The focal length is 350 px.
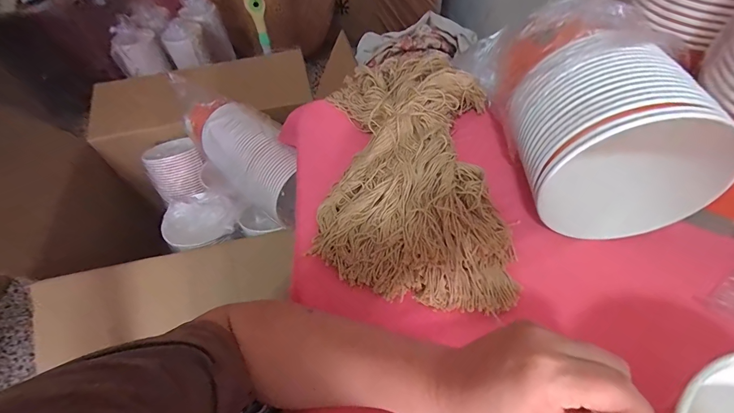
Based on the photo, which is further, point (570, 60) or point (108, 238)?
point (108, 238)

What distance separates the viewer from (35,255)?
0.743m

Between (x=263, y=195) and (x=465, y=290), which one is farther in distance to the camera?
(x=263, y=195)

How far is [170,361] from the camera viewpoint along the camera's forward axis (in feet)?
0.768

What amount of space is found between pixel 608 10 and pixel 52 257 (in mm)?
1073

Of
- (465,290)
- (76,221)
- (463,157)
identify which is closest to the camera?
(465,290)

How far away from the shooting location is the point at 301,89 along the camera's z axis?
61.19 inches

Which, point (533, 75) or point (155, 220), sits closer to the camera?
point (533, 75)

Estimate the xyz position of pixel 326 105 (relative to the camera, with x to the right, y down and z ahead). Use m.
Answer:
(-0.065, -0.166, 0.571)

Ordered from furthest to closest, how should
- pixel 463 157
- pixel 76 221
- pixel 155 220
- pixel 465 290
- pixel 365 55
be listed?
pixel 365 55 > pixel 155 220 > pixel 76 221 > pixel 463 157 > pixel 465 290

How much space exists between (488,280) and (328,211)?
0.639 feet

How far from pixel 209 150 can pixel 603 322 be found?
0.912 m

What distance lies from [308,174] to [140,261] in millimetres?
529

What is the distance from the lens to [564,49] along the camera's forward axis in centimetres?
36.2

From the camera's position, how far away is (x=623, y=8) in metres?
0.378

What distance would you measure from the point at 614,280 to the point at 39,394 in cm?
46.9

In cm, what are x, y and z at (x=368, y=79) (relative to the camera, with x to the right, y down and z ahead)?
(0.2, -19.8, 54.5)

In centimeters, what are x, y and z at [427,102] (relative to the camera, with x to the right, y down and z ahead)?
(8.0, -13.7, 45.9)

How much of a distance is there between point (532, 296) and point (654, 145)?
0.214 m

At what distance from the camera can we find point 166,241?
83.3cm

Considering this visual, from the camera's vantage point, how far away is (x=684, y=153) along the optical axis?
1.182 feet

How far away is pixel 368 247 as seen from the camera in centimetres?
37.2

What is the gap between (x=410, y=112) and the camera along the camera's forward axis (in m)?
0.450
